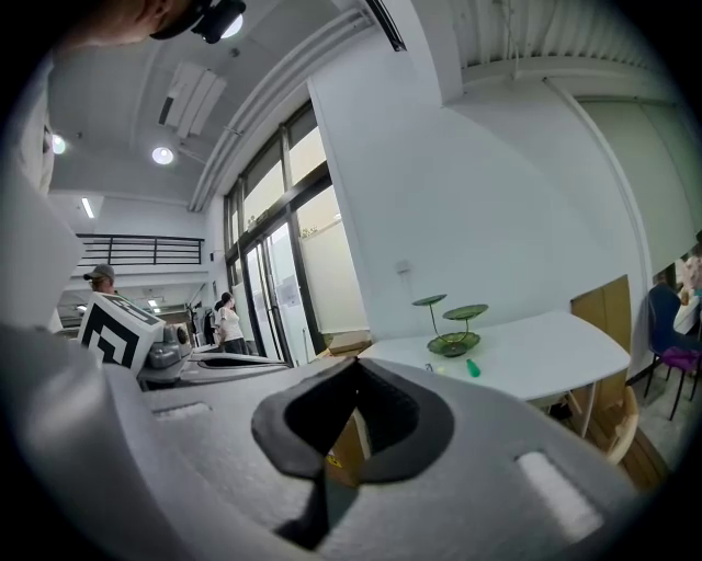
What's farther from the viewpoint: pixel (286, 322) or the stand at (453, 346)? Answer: Pixel (286, 322).
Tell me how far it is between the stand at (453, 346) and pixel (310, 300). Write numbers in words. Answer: Five feet.
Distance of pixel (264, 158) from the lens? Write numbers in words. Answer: Nine feet.
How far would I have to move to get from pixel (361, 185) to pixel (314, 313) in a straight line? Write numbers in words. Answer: Five feet.
